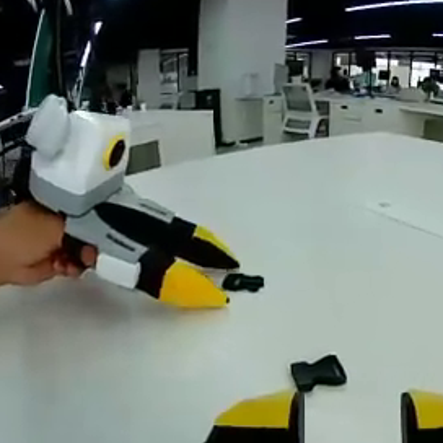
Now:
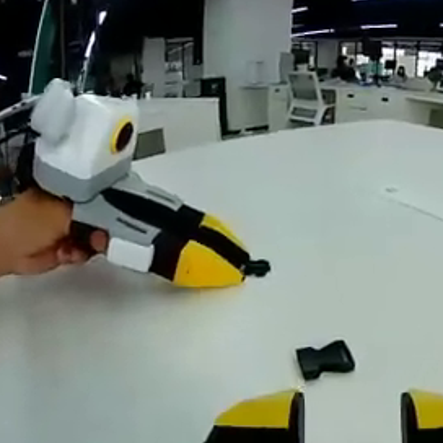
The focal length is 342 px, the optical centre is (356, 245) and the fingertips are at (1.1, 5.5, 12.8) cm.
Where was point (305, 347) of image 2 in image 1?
[299, 362]
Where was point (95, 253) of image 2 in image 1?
[85, 267]
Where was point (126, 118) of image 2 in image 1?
[118, 135]
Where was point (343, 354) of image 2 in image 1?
[335, 368]
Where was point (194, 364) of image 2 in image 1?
[188, 378]
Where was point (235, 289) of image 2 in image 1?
[221, 309]
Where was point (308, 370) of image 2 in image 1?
[302, 383]
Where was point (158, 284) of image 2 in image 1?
[146, 300]
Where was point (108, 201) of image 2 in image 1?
[100, 216]
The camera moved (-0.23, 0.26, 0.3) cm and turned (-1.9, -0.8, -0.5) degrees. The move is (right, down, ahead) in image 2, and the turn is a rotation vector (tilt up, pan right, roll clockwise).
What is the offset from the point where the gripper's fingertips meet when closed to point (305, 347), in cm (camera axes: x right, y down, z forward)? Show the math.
In image 1: (299, 362)
Lens distortion: small
Without the rotation = (299, 362) rotated by (1.9, 0.8, 0.5) degrees = (304, 349)
Disparity in y = 349 - 347 = 2 px, too small to triangulate
Depth ≈ 18.1 cm
Right of the camera ≈ -2.8 cm
Down from the camera ≈ 5.6 cm
From the fingertips = (right, down, depth) - fingertips = (-2.8, 5.6, 18.1) - (1.1, 5.5, 12.8) = (-3.9, 0.1, 5.3) cm
Is that point where the fingertips would close? no
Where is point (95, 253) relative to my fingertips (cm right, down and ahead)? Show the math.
In image 1: (85, 267)
Lens distortion: too large to triangulate
Depth ≈ 19.6 cm
Right of the camera ≈ -19.0 cm
Down from the camera ≈ 0.6 cm
From the fingertips = (right, down, depth) - fingertips = (-19.0, 0.6, 19.6) - (1.1, 5.5, 12.8) = (-20.1, -4.9, 6.8) cm
Is that point where the fingertips would close? no
